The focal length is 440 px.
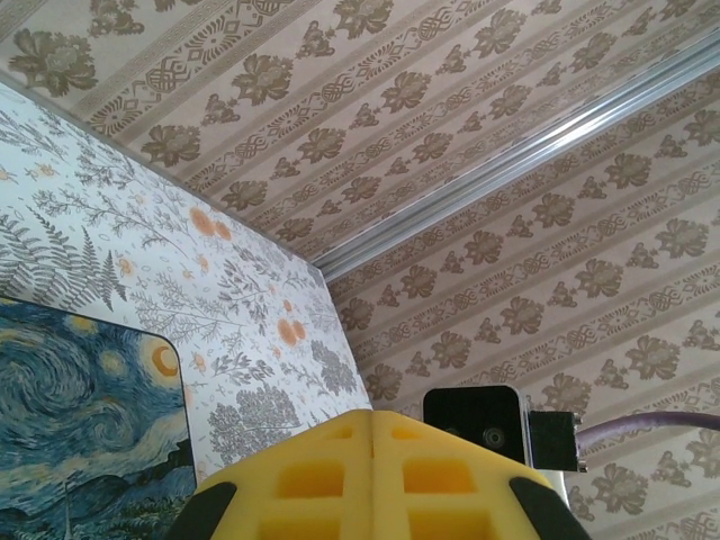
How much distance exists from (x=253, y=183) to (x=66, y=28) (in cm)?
28.6

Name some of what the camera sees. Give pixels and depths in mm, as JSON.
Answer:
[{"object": "painted tin", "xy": [79, 440], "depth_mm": 193}]

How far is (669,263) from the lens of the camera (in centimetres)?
67.5

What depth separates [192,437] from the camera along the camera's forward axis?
354 mm

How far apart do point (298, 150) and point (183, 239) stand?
213 millimetres

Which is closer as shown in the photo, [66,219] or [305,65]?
[66,219]

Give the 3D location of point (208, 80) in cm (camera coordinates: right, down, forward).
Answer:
(-16.7, -20.4, 46.8)

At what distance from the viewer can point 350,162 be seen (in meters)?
0.672

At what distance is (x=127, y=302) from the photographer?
36.3cm

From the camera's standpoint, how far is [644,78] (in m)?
0.740

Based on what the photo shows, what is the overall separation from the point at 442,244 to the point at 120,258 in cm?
57.9

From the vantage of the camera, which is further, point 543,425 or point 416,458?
point 543,425

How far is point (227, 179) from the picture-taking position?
60.7 centimetres

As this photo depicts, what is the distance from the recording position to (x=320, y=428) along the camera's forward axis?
82 mm

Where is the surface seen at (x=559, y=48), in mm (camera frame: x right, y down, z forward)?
(281, -319, 624)

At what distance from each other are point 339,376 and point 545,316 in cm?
35.3

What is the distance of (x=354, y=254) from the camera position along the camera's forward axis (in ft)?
2.858

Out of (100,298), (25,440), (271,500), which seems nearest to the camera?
(271,500)
